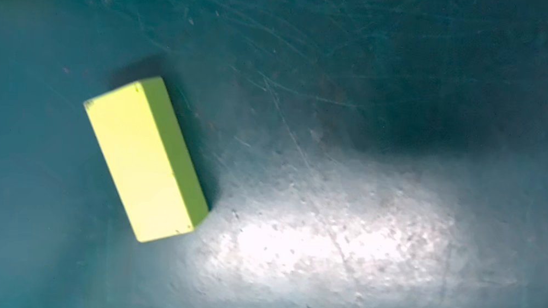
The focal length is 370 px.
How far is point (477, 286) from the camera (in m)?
0.143
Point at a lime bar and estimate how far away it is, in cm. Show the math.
Pixel: (130, 114)
Edge pixels: (112, 176), (186, 147)
Span in the image = √((186 − 112)² + (176 − 147)²) = 79 px
Real span ≈ 3.3 cm
Depth = focal length × real span ÷ span in the image = 370 × 3.3 ÷ 79 = 15.5 cm
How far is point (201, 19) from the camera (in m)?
0.146
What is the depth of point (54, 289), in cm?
20.4
